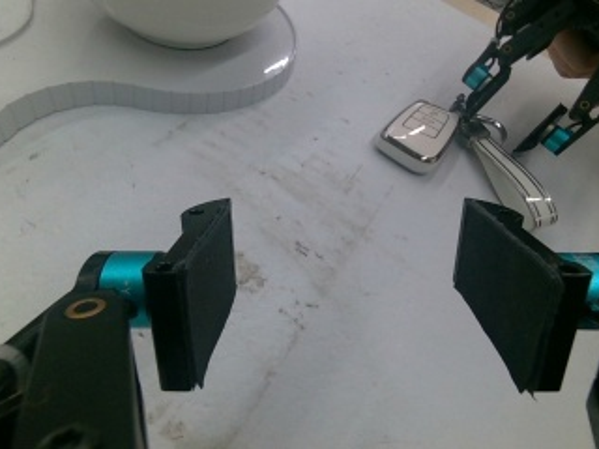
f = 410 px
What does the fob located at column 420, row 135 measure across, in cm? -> 3.8 cm
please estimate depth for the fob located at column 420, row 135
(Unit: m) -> 0.261 m
